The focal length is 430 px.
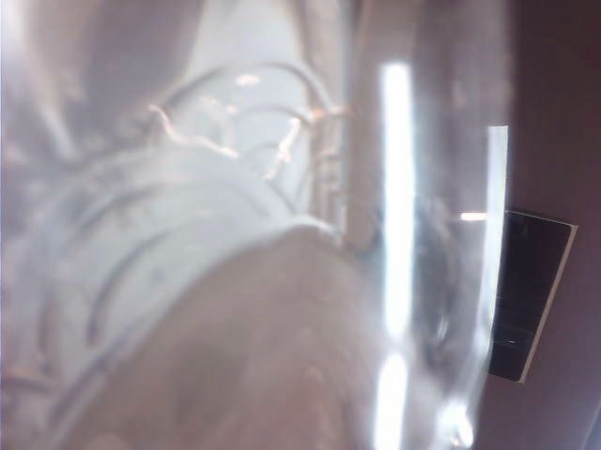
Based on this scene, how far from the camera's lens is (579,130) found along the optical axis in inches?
17.83

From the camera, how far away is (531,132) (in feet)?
1.543

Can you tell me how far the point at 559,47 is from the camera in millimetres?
449

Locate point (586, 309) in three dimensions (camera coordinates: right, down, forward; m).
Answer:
(0.311, 0.096, 0.474)

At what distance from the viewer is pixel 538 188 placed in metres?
0.475

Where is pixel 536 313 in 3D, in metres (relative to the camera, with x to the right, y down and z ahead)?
(0.263, 0.103, 0.489)

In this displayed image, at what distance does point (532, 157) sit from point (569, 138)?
1.53 inches

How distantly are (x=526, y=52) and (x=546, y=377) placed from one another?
1.211 feet

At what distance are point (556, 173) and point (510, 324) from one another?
17.9 centimetres

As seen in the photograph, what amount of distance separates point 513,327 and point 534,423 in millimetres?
123

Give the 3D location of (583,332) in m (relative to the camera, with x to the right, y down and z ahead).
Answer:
(0.310, 0.122, 0.478)

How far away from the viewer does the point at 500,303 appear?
0.501 m

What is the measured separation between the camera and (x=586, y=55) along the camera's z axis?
0.441 meters

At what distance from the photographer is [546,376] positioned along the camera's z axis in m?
0.500

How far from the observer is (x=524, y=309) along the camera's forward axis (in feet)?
1.618

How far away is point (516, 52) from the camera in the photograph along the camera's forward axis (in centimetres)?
46.5

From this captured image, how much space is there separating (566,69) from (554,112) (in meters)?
0.044

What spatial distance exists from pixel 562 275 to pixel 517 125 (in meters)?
0.175
